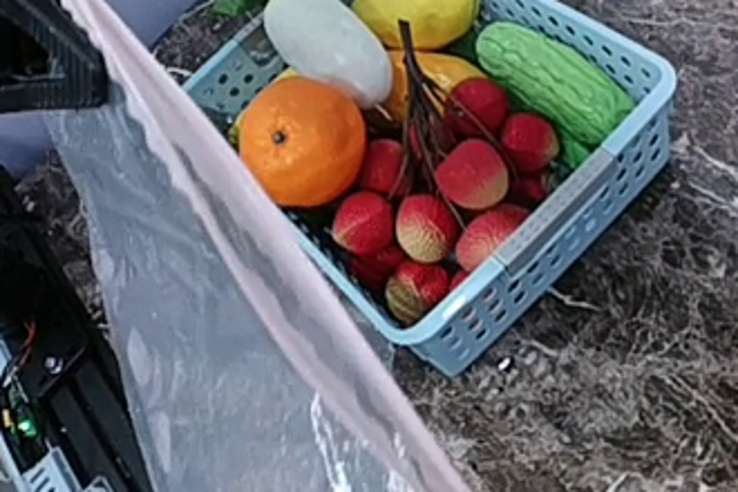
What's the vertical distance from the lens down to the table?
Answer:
15.9 inches
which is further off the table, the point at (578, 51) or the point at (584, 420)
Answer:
the point at (578, 51)
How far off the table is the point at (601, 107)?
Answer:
2.3 inches
